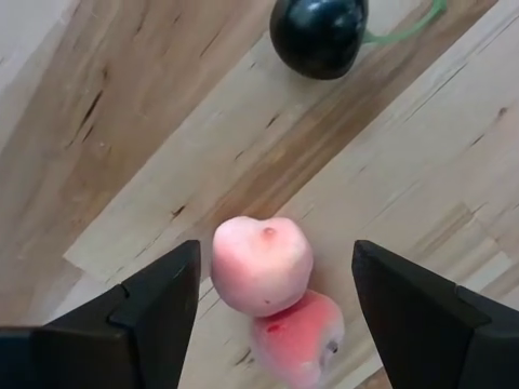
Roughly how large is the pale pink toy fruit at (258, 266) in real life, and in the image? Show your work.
Physical span ≈ 3.0 cm
Edge pixels: (212, 265), (311, 268)
Apparent span = √((311 − 212)² + (268 − 265)²) = 99 px
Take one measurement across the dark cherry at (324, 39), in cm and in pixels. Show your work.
Physical span ≈ 2.3 cm
Edge pixels: (271, 39), (361, 39)
Apparent span = 361 − 271 = 90 px
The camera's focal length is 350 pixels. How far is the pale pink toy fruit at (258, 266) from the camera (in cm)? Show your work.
Distance = focal length × physical span ÷ apparent span = 350 × 3.0 ÷ 99 = 10.6 cm
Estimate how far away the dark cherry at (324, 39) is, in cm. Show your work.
Distance = focal length × physical span ÷ apparent span = 350 × 2.3 ÷ 90 = 8.9 cm
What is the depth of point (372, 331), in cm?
9.4
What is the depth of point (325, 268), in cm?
13.1
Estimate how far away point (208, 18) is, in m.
0.099
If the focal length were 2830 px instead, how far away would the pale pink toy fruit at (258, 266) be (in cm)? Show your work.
Distance = focal length × physical span ÷ apparent span = 2830 × 3.0 ÷ 99 = 85.8 cm
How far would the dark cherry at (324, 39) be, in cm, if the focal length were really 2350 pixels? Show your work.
Distance = focal length × physical span ÷ apparent span = 2350 × 2.3 ÷ 90 = 60.1 cm
